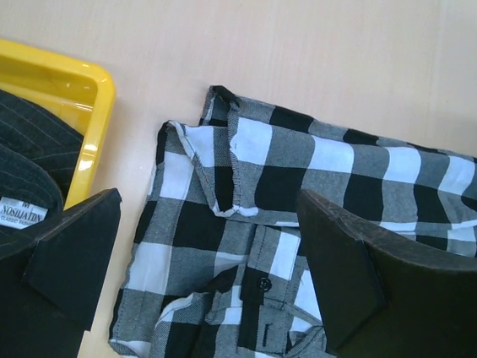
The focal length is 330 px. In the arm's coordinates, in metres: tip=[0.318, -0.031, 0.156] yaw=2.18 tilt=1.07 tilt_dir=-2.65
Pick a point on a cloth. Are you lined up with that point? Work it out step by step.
Cloth: pixel (217, 285)
Where the gripper would land if it went straight down: (178, 206)
Offset right in the image ~ 0.032 m
Offset up in the image ~ -0.065 m
Image right, in the arm's axes = (cos(yaw), sin(yaw)) = (cos(2.18), sin(2.18)) = (-0.572, 0.820)
Image up, in the arm's axes = (-sin(yaw), cos(yaw)) = (-0.820, -0.572)
Move = offset right * image right + offset up * image up = 0.032 * (-0.572, 0.820) + (-0.065) * (-0.820, -0.572) = (0.035, 0.063) m
Goal = tip + move = (0.318, -0.031) + (0.035, 0.063) = (0.353, 0.032) m
Distance to move = sqrt(0.035**2 + 0.063**2) = 0.072 m
Lined up (within 0.02 m)? 0.072 >= 0.02, so no
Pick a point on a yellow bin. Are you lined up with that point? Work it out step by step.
Yellow bin: pixel (73, 88)
Where the gripper would land if it went straight down: (178, 206)
Offset right in the image ~ -0.087 m
Offset up in the image ~ 0.091 m
Image right, in the arm's axes = (cos(yaw), sin(yaw)) = (cos(2.18), sin(2.18)) = (-0.572, 0.820)
Image up, in the arm's axes = (-sin(yaw), cos(yaw)) = (-0.820, -0.572)
Move = offset right * image right + offset up * image up = -0.087 * (-0.572, 0.820) + 0.091 * (-0.820, -0.572) = (-0.025, -0.123) m
Goal = tip + move = (0.318, -0.031) + (-0.025, -0.123) = (0.293, -0.154) m
Distance to move = sqrt((-0.025)**2 + (-0.123)**2) = 0.126 m
Lined up (within 0.02 m)? 0.126 >= 0.02, so no
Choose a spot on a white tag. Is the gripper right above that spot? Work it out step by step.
White tag: pixel (14, 214)
Where the gripper would land if it went straight down: (178, 206)
Offset right in the image ~ -0.125 m
Offset up in the image ~ -0.006 m
Image right, in the arm's axes = (cos(yaw), sin(yaw)) = (cos(2.18), sin(2.18)) = (-0.572, 0.820)
Image up, in the arm's axes = (-sin(yaw), cos(yaw)) = (-0.820, -0.572)
Move = offset right * image right + offset up * image up = -0.125 * (-0.572, 0.820) + (-0.006) * (-0.820, -0.572) = (0.076, -0.099) m
Goal = tip + move = (0.318, -0.031) + (0.076, -0.099) = (0.394, -0.130) m
Distance to move = sqrt(0.076**2 + (-0.099)**2) = 0.125 m
Lined up (within 0.02 m)? 0.125 >= 0.02, so no
